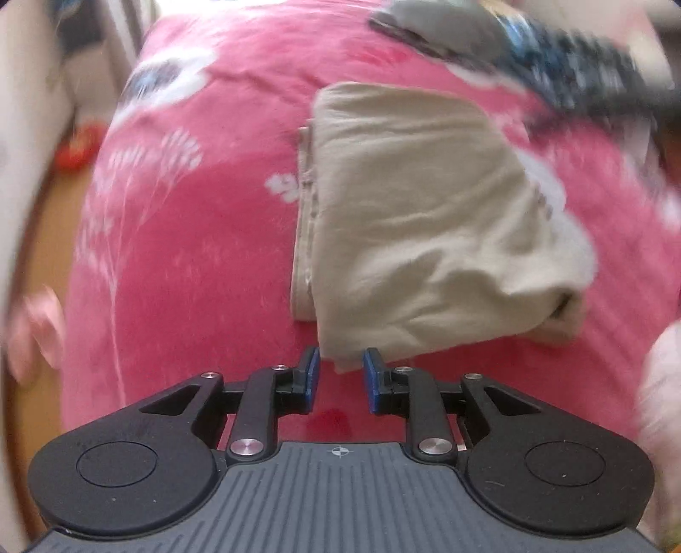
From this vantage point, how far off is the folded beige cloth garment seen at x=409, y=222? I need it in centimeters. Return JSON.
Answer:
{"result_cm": 20.5}
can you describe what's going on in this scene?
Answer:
a gripper is reaching toward a folded beige piece of cloth lying on a pink floral sheet. more clothes or fabrics are piled toward the far end, and there's a strip of floor with a pair of pink shoes on the left.
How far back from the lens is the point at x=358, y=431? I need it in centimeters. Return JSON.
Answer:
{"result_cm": 17.6}
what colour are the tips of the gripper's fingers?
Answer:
the fingertips are blue.
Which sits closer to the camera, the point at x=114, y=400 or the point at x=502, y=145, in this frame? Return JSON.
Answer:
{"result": "point at x=114, y=400"}
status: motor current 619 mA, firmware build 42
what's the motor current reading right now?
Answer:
the motor current is 619 mA.
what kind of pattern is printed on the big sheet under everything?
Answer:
white flowers and plant stems
